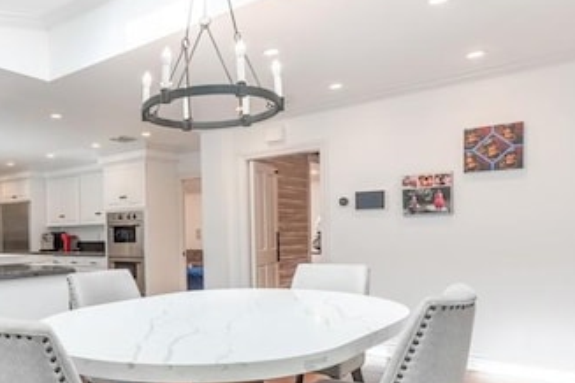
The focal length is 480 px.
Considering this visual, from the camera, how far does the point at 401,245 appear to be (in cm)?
416

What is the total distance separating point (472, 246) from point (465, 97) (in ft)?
3.65

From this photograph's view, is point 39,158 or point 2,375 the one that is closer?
point 2,375

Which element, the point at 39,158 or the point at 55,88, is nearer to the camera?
the point at 55,88

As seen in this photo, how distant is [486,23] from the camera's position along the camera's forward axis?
2981 mm

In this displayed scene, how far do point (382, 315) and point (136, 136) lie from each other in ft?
13.6

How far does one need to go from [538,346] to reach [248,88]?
298 cm

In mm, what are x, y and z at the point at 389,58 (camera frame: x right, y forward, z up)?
(614, 3436, 841)

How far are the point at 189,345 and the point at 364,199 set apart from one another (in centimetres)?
307

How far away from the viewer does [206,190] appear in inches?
202

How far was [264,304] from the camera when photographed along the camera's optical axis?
87.0 inches

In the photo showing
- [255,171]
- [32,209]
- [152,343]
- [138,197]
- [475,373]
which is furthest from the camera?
[32,209]

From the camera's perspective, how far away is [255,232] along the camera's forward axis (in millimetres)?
5010

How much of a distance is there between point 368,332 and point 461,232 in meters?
2.56

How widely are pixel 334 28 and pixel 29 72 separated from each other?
201cm

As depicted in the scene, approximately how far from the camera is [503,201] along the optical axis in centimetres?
382

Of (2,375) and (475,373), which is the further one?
(475,373)

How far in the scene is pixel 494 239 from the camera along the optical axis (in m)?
3.84

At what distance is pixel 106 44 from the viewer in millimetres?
2890

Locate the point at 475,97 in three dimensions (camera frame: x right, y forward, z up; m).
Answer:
(1.31, 3.95, 0.66)

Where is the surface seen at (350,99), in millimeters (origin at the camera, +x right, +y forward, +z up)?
(480, 4361, 756)

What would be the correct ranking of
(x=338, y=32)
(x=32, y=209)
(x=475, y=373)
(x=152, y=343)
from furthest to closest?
(x=32, y=209) > (x=475, y=373) > (x=338, y=32) > (x=152, y=343)

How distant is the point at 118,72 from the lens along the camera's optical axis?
3151 mm
